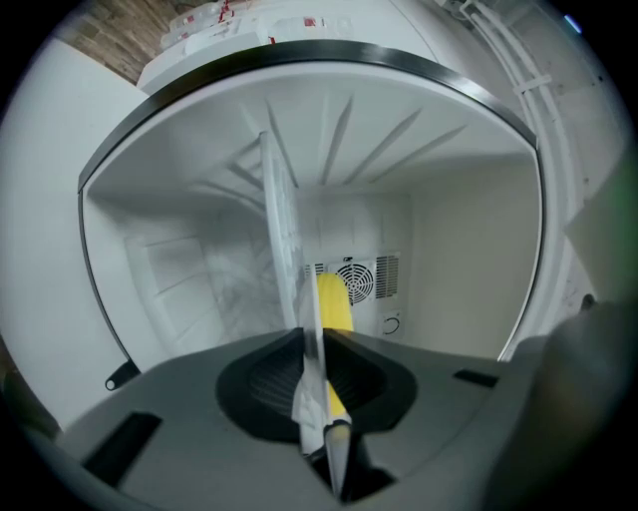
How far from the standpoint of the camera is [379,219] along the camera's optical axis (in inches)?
9.97

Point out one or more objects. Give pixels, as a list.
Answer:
- open white fridge (469, 260)
- yellow corn cob (332, 298)
- thin white plate (283, 231)

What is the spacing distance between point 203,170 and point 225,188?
5.8 cm

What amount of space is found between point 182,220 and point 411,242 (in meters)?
0.385

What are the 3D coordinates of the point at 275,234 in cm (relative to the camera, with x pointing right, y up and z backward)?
(-2.5, 1.3, -8.6)

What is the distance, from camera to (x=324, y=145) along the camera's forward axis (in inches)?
3.88

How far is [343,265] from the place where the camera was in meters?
0.265

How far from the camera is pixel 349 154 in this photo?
0.379 feet

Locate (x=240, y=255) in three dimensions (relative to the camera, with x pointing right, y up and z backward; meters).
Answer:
(-0.141, -0.001, -0.255)

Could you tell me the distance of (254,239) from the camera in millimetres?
251

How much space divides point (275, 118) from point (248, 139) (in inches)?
0.96

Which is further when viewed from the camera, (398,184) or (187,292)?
(398,184)

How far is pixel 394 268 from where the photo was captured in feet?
0.901

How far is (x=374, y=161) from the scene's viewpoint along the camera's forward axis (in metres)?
0.130

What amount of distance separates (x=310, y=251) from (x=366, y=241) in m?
0.101

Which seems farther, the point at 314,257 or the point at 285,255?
the point at 314,257

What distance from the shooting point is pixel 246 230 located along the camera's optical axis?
0.247m
